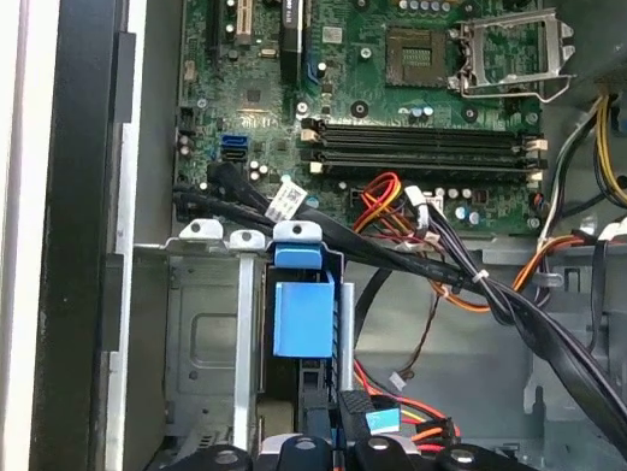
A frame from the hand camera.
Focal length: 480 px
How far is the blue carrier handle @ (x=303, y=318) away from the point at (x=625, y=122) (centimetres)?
30.4 cm

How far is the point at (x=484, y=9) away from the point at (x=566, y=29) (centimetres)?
5.7 cm

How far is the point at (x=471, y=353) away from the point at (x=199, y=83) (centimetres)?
26.0 cm

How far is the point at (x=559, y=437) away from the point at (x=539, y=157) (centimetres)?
18.0 cm

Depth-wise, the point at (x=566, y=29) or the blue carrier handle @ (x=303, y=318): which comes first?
The blue carrier handle @ (x=303, y=318)

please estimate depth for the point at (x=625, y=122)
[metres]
0.341 m

